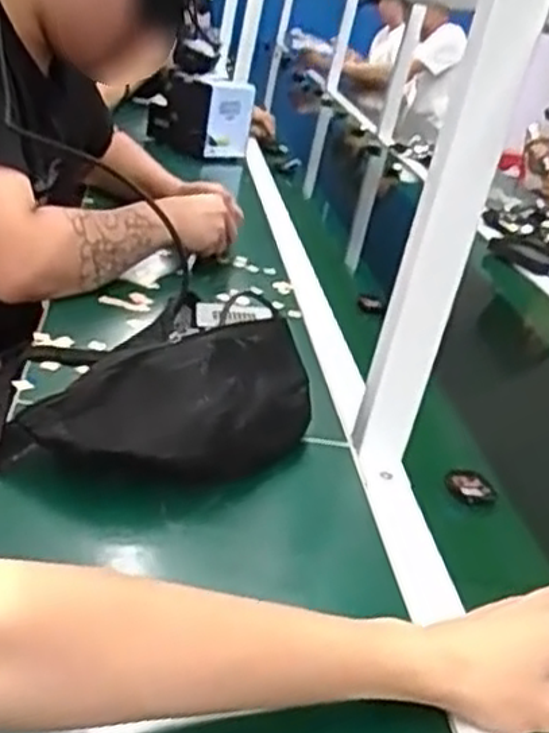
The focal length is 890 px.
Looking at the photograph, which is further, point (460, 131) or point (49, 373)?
point (49, 373)

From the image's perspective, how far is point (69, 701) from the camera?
38.8 cm

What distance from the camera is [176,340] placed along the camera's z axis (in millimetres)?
731

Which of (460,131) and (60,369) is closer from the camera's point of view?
(460,131)

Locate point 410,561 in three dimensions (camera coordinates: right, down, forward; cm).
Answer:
(11.3, 16.3, 73.6)

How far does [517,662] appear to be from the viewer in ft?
1.658

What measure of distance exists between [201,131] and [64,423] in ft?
4.185

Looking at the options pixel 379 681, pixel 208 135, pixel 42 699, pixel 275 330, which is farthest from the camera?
pixel 208 135

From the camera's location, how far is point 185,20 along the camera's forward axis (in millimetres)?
1212

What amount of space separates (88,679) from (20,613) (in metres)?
0.046

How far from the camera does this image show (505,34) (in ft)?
2.128

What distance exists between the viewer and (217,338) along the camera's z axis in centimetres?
75.5

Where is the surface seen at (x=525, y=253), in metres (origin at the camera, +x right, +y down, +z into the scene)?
(0.443, -0.197, 1.620)

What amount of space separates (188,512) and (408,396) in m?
0.223

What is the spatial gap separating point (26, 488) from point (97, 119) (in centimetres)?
72.5

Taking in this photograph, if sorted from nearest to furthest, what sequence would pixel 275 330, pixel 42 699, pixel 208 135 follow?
pixel 42 699 → pixel 275 330 → pixel 208 135

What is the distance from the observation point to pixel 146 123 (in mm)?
2079

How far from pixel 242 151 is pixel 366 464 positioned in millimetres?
1244

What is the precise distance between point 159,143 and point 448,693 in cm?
172.4

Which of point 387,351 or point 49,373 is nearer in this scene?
point 387,351

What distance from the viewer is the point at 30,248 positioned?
988 mm

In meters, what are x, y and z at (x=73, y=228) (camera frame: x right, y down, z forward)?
(-0.224, -0.152, 0.990)

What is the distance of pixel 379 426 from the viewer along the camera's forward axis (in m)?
0.773
